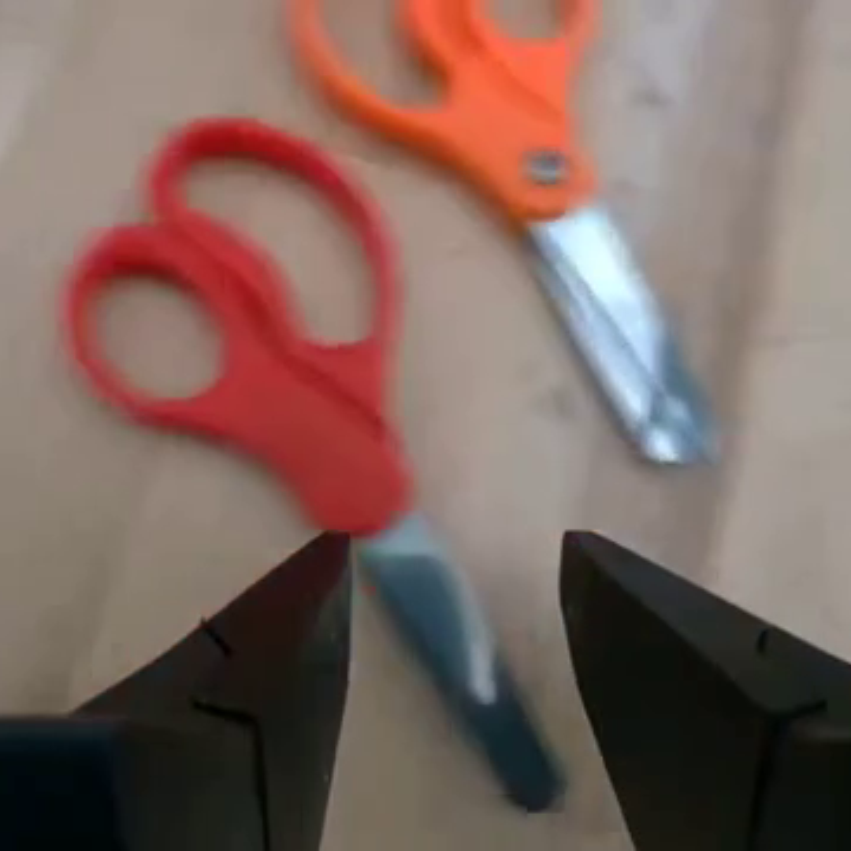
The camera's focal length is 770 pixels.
How far forward is the red scissors near (249, 343), measured from the fingertips along where the gripper points? Use centimetres. Use a full sentence. The forward offset of the red scissors near (249, 343) from the gripper's fingertips along the gripper's pointing direction is 2.6 centimeters.
How far forward is the orange scissors near (507, 107), measured from the fingertips along where the gripper points? Use centimetres. Use a full sentence. The forward offset of the orange scissors near (507, 107) from the gripper's fingertips along the gripper's pointing direction is 5.7 centimeters.
which way to nudge the arm for the orange scissors near (507, 107), left or right
Use a full sentence. Relative to the end effector, the orange scissors near (507, 107) falls on the right.
does the tool need to go right to center on the red scissors near (249, 343) No
Along the gripper's own up/down axis, how far is the red scissors near (249, 343) from the gripper's pointing line? Use centimetres. Use a full sentence. The gripper-frame vertical offset from the gripper line to the red scissors near (249, 343) comes out to 2.5 centimeters up.
